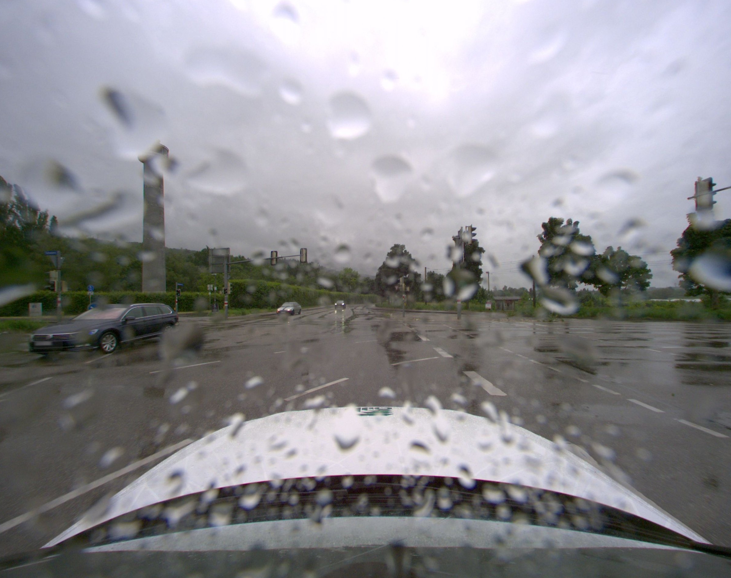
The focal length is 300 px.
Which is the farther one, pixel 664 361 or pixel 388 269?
pixel 388 269

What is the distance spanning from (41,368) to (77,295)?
1423 inches

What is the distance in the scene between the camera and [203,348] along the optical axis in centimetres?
921

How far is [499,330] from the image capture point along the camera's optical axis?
45.3 feet

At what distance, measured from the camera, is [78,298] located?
1291 inches

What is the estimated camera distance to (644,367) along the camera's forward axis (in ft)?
20.9

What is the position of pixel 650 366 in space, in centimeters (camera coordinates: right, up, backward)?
(618, -167, -645)

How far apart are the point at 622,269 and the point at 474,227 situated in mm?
34838

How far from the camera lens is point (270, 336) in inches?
482

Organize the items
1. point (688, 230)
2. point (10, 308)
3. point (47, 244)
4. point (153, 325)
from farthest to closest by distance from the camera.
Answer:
point (47, 244), point (10, 308), point (688, 230), point (153, 325)

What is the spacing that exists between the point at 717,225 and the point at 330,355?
34390 millimetres

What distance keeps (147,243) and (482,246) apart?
7849cm

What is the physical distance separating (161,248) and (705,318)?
3722 inches

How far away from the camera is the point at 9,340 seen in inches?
609

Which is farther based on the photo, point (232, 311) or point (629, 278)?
point (629, 278)

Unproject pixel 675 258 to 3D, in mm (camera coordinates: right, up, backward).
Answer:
(28464, 2777, -27484)

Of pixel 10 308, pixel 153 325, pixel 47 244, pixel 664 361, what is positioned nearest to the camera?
pixel 664 361

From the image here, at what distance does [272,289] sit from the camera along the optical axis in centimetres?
4219

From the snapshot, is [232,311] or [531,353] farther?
[232,311]

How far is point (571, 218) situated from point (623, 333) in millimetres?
20589

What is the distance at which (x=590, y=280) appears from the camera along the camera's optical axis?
28.7m

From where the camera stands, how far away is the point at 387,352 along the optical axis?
26.7 feet

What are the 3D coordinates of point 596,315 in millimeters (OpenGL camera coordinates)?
(18976, -2174, -24515)
